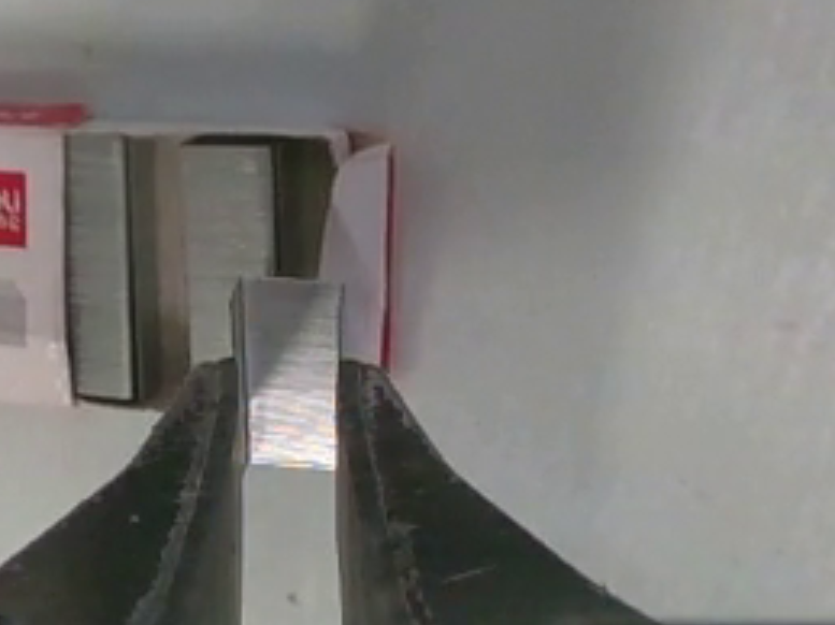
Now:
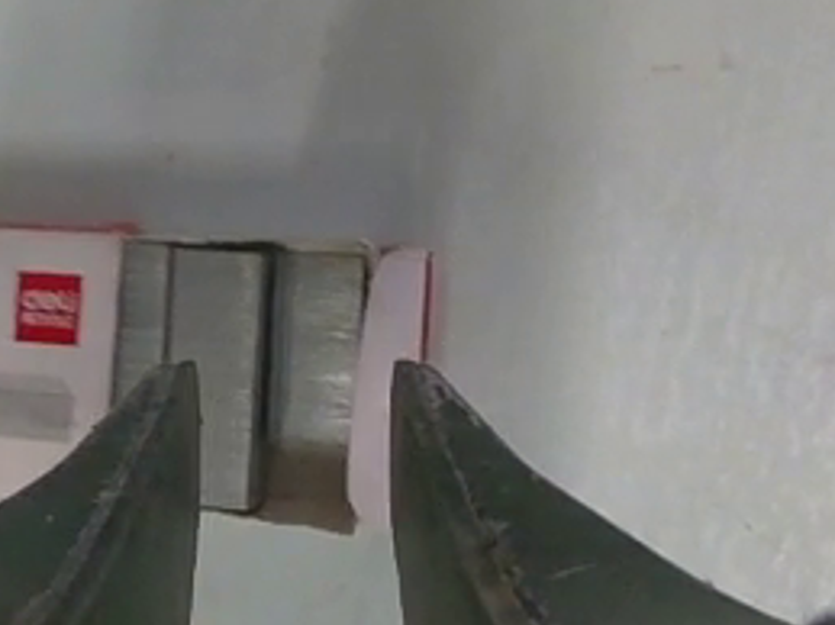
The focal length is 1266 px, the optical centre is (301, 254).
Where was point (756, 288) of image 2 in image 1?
[719, 241]
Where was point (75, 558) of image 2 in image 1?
on the gripper
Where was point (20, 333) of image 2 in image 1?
out of view
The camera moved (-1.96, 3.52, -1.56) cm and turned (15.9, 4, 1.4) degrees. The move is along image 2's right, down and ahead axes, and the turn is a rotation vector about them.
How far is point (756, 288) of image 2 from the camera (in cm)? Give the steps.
Same point in image 1: (719, 241)
Lens distortion: small
With the camera's turn undone = (719, 241) rotated by (-15.9, -4, -1.4) degrees = (639, 588)
Disparity in y = 588 - 288 = 300 px
Pixels from centre = 588 - 254 = 334 px
Depth = (focal length × move down - pixels from centre × move ahead) / disparity = (1266 × 3.52 - 334 × (-1.56)) / 300 = (4456.32 - (-521.04)) / 300 = 4977.36 / 300 = 16.6 cm
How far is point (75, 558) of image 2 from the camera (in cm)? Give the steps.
Same point in image 1: it moves with the camera, so can't triangulate
Depth by eye ≈ 8.8 cm
